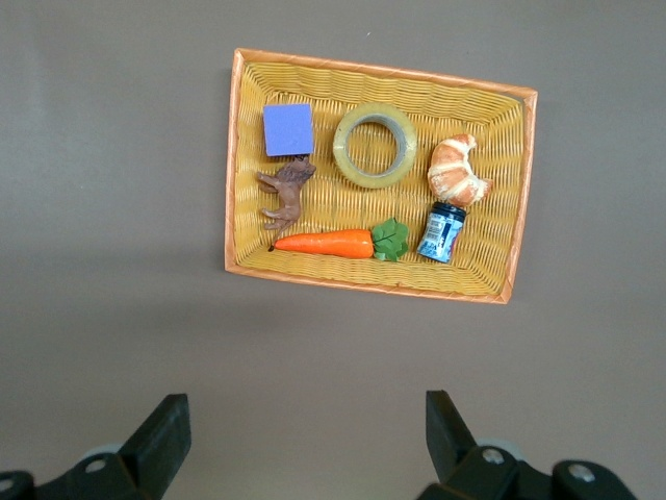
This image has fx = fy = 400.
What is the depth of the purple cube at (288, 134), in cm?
48.8
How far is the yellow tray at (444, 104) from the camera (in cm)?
52.2
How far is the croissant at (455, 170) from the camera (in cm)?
54.1
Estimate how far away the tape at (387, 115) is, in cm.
50.8
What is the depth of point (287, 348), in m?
0.61
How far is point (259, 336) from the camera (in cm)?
60.2
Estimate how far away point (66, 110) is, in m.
0.55
